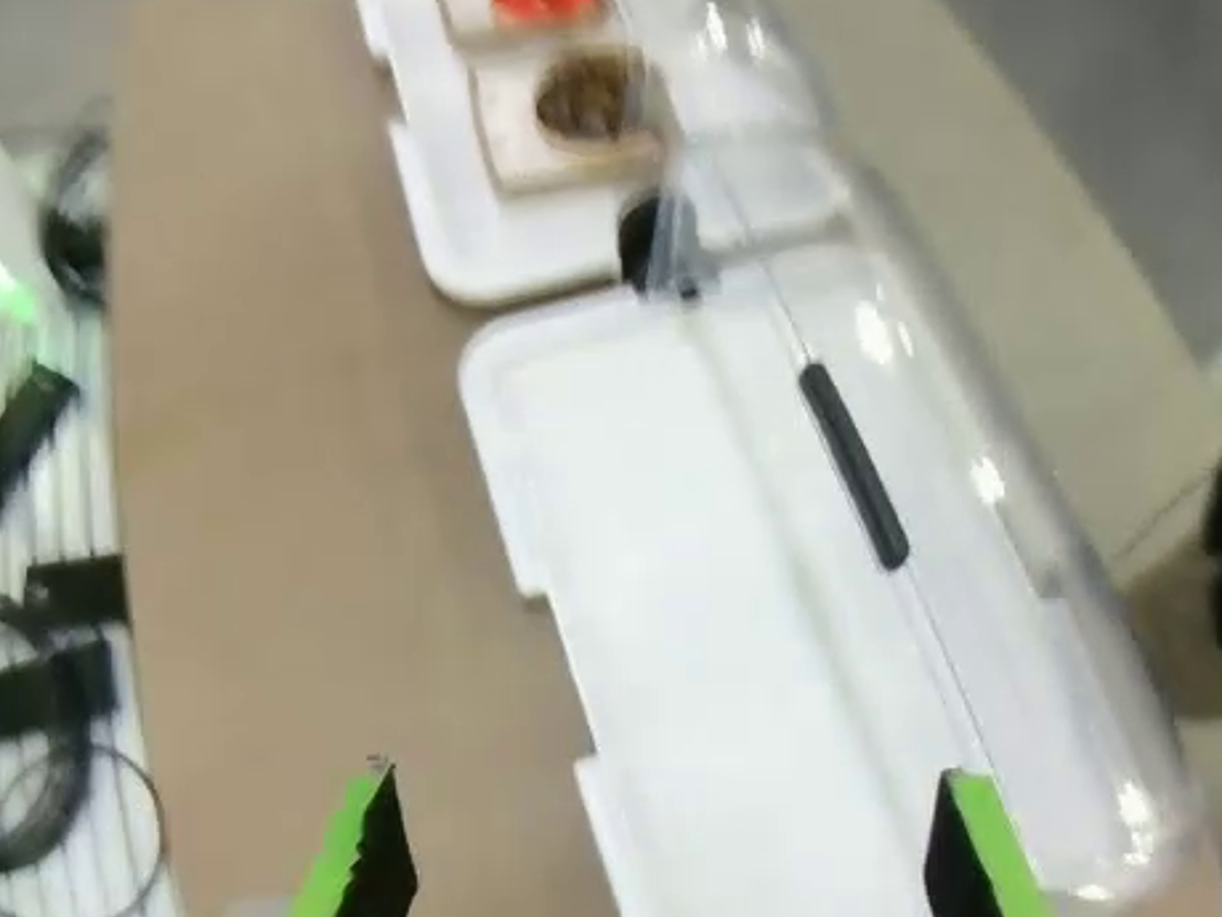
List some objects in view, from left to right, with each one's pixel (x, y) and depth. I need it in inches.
brown food: [585, 97], 27.0 in
clear plastic cover: [1053, 692], 14.1 in

